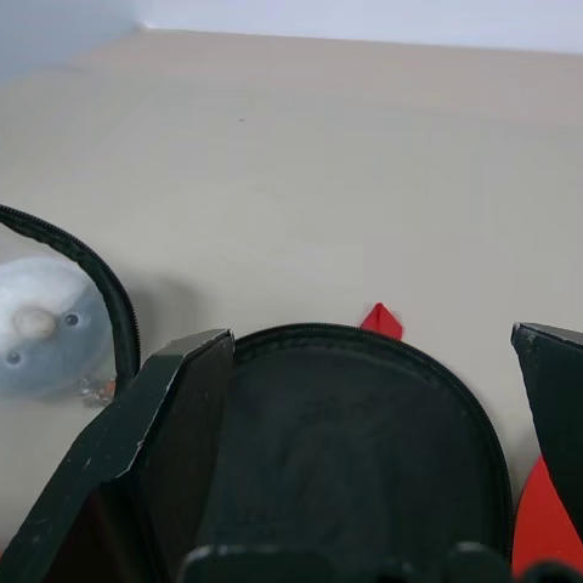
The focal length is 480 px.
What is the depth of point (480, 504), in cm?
19.0
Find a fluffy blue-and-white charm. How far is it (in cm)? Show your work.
Pixel: (28, 324)
Edge pixels: (26, 259), (26, 395)
Size in pixels = 395 − 259 = 136 px
True size ≈ 6.4 cm
Depth = focal length × true size / size in pixels = 480 × 6.4 / 136 = 22.6 cm
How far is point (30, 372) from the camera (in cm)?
21.4
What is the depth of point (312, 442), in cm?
21.9
